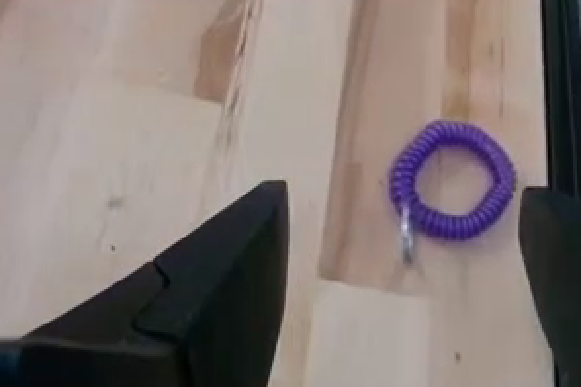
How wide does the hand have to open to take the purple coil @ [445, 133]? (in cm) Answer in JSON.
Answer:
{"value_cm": 4.4}
